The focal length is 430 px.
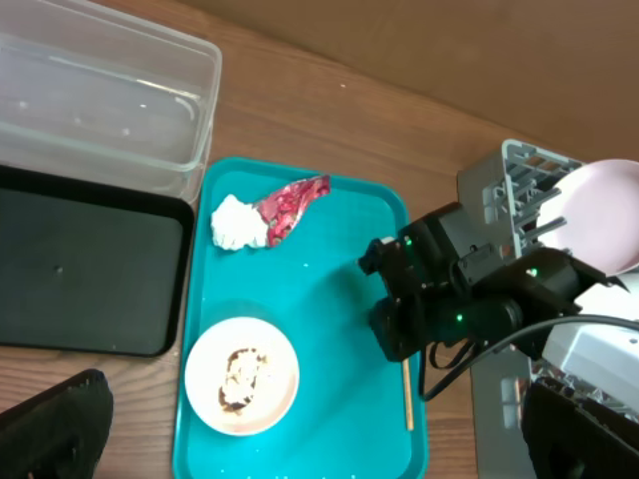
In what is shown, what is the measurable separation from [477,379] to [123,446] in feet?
1.481

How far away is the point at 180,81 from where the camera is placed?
0.585 m

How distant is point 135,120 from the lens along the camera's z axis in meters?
0.564

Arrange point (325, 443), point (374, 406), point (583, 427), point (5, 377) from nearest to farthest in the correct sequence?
point (583, 427) < point (5, 377) < point (325, 443) < point (374, 406)

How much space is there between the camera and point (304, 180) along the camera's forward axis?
0.596 m

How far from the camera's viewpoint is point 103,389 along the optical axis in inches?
3.69

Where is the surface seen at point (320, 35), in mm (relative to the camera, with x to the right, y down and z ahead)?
(1, -327, 691)

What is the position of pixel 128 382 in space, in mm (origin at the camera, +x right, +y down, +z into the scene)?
(-204, 153, 458)

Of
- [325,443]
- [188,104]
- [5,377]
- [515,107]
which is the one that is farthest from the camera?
[515,107]

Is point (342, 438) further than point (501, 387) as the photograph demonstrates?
No

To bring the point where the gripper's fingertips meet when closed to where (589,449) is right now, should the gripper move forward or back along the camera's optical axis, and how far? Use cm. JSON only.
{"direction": "back", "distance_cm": 2.1}

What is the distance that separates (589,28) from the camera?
625 millimetres

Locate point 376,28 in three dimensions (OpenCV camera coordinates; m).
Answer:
(0.088, -0.327, 0.668)

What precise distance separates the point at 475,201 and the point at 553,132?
29.0cm

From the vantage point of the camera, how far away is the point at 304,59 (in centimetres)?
71.4

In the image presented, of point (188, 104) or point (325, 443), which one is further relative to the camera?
point (188, 104)

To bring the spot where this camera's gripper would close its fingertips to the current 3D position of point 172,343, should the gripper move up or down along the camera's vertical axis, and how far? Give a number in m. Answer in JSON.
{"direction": "down", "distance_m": 0.081}

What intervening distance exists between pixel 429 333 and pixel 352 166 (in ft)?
1.032

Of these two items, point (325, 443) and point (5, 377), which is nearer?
point (5, 377)

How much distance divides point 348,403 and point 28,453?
1.643 ft

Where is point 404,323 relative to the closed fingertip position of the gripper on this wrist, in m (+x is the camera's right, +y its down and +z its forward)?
(0.092, 0.057, 0.371)

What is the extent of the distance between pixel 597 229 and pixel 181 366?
0.612 metres

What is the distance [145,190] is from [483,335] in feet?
1.292

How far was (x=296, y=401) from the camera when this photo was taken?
0.513 meters

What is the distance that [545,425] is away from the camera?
8.7 centimetres

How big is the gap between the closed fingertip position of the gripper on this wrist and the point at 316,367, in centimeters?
45.7

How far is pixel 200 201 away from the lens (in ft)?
1.818
